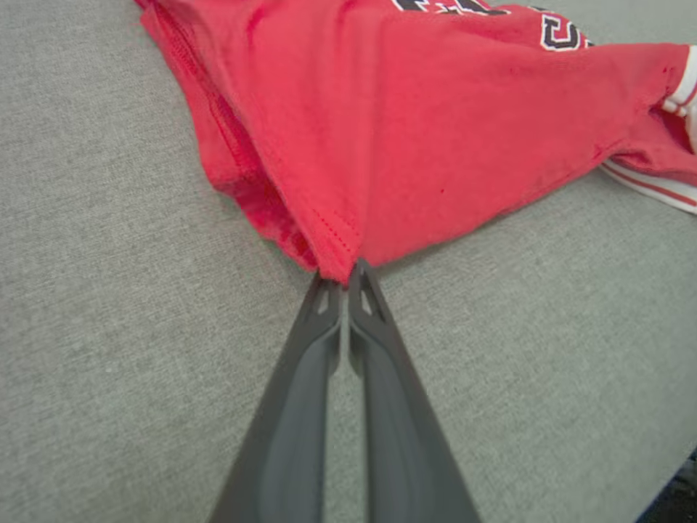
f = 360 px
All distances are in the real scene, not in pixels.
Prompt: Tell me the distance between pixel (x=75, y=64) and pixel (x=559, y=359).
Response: Around 28.1 centimeters

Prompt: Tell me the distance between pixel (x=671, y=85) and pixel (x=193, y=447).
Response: Around 32.0 centimeters

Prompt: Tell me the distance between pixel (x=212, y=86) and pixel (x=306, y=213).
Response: Around 9.4 centimeters

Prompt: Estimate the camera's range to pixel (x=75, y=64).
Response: Around 17.1 centimeters

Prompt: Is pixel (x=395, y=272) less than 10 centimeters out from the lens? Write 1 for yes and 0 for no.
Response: 0

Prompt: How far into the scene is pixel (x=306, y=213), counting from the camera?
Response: Around 11.2 centimeters

